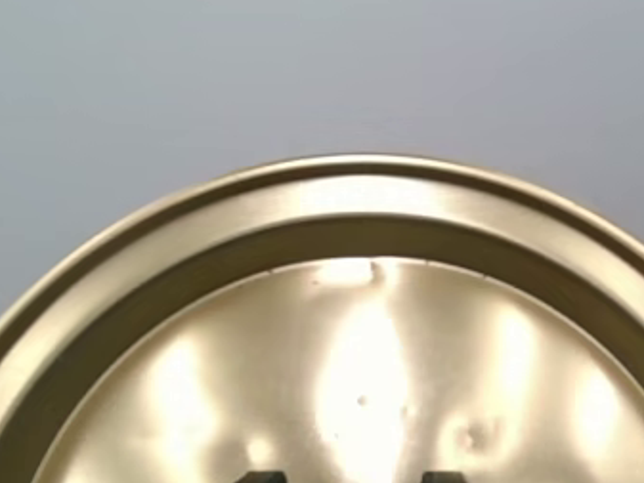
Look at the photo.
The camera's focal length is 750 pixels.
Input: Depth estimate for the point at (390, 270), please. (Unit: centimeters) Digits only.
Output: 15.4
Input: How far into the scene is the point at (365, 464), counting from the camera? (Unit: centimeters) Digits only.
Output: 13.9
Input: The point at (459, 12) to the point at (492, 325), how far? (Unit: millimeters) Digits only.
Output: 317
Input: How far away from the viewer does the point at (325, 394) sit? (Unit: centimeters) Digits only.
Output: 14.7
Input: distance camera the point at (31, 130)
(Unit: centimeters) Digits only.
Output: 47.8
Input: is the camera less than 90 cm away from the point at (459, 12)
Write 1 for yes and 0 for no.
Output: 1
